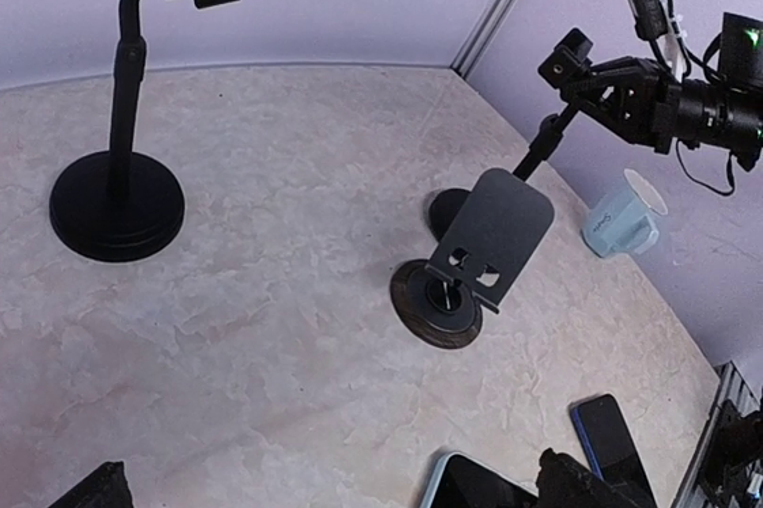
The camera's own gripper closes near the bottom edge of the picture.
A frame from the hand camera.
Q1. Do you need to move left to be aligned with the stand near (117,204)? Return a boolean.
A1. True

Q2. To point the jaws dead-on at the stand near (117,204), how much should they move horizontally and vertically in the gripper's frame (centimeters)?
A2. Left: 16.4 cm, then down: 3.1 cm.

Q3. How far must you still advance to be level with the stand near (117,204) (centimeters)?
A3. 26.7 cm.

